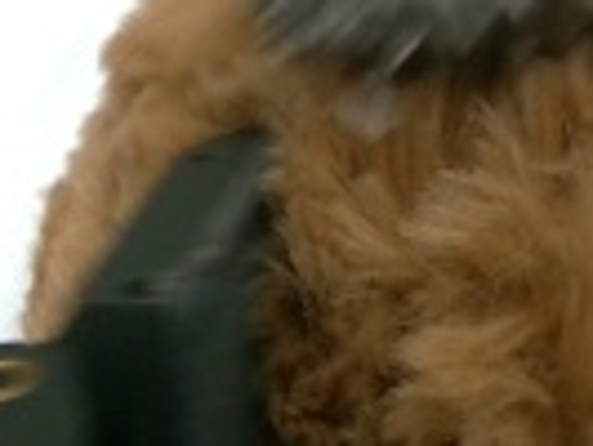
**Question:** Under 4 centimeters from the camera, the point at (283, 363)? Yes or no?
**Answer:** no

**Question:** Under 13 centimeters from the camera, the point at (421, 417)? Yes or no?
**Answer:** yes

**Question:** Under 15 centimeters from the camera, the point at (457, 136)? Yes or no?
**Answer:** yes

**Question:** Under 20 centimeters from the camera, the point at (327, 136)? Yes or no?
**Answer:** yes

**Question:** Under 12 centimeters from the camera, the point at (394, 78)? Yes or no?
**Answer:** yes

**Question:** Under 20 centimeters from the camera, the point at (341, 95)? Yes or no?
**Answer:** yes

